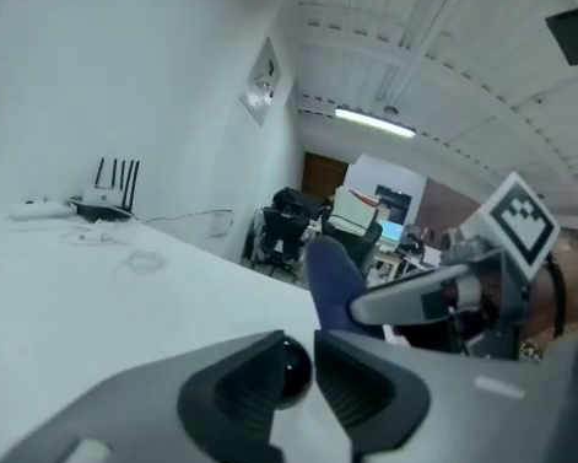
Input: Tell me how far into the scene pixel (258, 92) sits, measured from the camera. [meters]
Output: Pixel (258, 92) lies at roughly 1.217 m from the camera.
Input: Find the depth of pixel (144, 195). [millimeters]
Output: Pixel (144, 195) lies at roughly 785 mm from the camera.
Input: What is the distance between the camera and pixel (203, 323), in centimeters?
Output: Pixel (203, 323) has a depth from the camera of 26.0 cm.
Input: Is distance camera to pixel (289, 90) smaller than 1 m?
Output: nope
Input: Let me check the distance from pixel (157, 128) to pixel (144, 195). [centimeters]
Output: Measured point to point, pixel (157, 128) and pixel (144, 195) are 34.3 cm apart.
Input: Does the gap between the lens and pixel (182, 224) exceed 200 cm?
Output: nope
